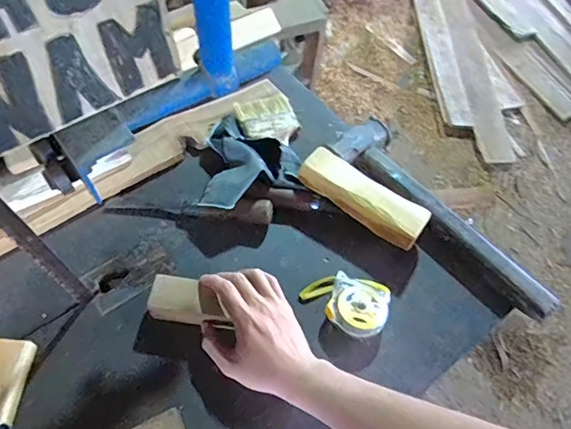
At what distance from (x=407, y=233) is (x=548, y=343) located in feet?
3.44

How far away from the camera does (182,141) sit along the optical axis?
0.68m

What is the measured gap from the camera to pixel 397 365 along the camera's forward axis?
0.52m

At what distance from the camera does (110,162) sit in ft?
2.05

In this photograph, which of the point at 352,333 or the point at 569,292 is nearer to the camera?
the point at 352,333

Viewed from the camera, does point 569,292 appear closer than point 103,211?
No

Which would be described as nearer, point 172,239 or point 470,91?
point 172,239

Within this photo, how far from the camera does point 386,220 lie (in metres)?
0.57

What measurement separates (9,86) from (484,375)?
132.8cm

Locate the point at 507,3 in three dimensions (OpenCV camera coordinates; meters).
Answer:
(1.091, -1.036, 2.216)

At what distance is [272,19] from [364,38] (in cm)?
141.5

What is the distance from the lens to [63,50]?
335mm

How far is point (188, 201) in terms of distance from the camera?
612 millimetres

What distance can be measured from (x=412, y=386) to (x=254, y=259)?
0.787 ft

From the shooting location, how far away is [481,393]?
1244 mm

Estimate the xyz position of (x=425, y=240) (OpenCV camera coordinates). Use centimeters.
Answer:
(18.6, 3.5, 60.1)

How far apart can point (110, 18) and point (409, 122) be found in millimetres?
1604

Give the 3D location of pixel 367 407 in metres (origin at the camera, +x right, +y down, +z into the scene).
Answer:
(0.075, 0.176, 0.412)

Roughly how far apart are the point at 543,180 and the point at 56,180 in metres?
1.77

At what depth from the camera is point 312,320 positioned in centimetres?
54.1

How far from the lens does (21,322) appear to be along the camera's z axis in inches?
20.49

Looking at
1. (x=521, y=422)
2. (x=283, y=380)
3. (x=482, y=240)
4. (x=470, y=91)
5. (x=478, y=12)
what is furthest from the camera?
(x=478, y=12)

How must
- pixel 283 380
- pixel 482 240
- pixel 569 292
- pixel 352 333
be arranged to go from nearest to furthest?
pixel 283 380 → pixel 352 333 → pixel 482 240 → pixel 569 292
